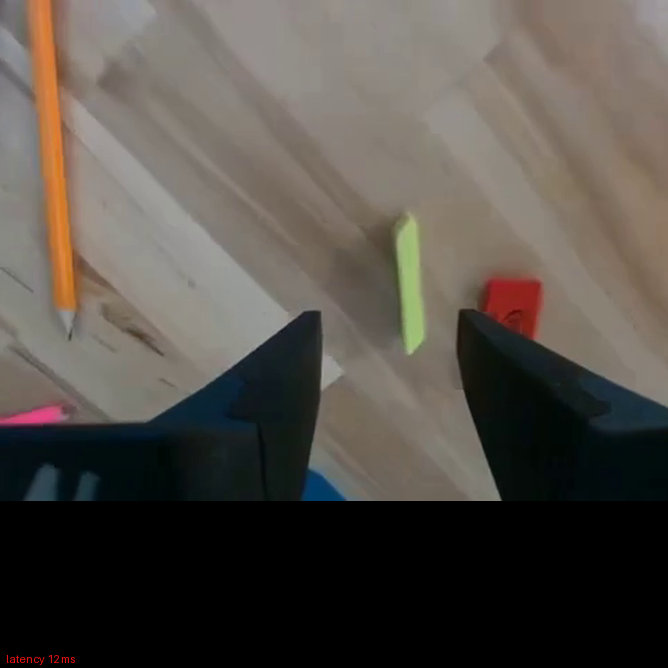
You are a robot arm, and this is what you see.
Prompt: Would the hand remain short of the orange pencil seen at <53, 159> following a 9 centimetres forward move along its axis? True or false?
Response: false

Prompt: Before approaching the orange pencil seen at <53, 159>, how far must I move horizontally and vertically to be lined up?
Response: left 12.0 centimetres, up 3.0 centimetres

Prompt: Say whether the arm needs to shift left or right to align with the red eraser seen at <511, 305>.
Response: right

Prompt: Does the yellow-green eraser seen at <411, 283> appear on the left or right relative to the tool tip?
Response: right

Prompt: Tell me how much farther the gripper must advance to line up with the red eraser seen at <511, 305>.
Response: ~5.7 centimetres

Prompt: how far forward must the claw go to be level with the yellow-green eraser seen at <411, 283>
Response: ~5.9 centimetres

